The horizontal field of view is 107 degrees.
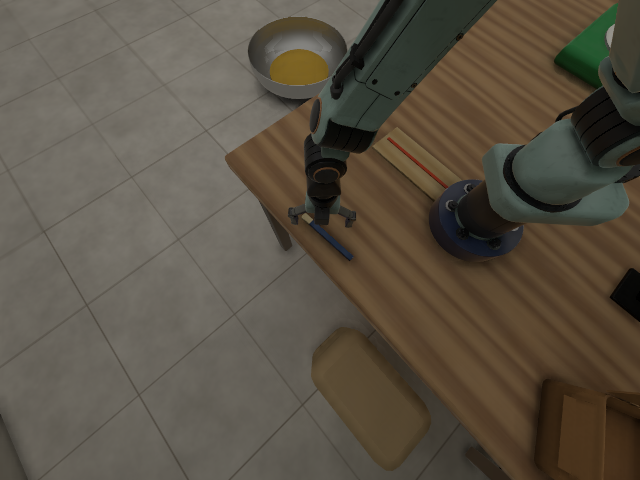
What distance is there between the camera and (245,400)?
3.386ft

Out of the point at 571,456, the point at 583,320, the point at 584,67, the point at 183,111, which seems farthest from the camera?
the point at 183,111

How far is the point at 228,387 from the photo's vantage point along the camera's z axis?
3.433 ft

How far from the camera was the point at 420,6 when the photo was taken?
0.433 feet

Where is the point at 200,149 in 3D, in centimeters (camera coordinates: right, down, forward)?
(-71.5, -54.1, 143.4)

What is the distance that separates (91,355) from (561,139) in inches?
65.63

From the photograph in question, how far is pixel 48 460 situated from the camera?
37.66 inches

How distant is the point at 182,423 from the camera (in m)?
1.002

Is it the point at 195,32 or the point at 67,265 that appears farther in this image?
the point at 195,32

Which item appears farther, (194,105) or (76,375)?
(194,105)

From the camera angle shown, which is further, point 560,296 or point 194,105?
point 194,105

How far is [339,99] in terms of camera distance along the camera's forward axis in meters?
0.189

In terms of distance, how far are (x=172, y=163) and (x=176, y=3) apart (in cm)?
147.7

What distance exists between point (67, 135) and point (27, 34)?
1.053m

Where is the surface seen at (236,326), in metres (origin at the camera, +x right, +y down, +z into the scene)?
(-0.392, 0.406, 1.125)

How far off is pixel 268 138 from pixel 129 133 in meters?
1.413

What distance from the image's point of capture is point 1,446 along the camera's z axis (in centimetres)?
94.0

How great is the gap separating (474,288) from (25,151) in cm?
232.7

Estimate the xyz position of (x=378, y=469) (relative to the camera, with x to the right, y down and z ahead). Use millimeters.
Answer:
(235, 923, 964)

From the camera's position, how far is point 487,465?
34.51 inches

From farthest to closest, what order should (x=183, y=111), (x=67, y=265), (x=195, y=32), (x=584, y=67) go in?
(x=195, y=32), (x=183, y=111), (x=67, y=265), (x=584, y=67)

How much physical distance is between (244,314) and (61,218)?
3.718 ft

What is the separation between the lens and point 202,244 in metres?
1.248
